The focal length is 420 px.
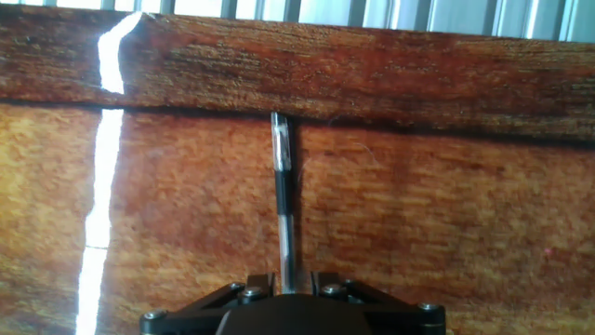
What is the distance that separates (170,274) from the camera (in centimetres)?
28.1

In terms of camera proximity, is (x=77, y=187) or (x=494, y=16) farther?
(x=77, y=187)

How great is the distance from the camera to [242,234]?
10.79 inches

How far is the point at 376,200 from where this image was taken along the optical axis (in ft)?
0.87

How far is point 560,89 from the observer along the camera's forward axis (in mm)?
249

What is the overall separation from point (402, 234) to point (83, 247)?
0.695 ft

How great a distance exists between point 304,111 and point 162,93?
0.304 ft

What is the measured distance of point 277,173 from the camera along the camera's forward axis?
260 millimetres

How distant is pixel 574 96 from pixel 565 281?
112mm

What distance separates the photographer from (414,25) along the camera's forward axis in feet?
0.84

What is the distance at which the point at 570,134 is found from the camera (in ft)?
0.82

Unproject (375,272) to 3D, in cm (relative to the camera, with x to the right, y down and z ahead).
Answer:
(4.8, 6.9, 26.8)

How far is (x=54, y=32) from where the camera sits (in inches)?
10.82

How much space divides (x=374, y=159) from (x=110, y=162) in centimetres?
17.2

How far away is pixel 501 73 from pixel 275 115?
13.7 cm

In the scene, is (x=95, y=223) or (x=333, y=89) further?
(x=95, y=223)

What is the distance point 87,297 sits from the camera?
0.944ft

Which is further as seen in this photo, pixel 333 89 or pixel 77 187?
pixel 77 187

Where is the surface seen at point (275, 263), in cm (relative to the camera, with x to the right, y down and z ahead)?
(-1.6, 6.5, 27.3)

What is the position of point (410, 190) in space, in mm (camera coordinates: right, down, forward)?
(69, 17, 262)

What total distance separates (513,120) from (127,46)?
9.62 inches
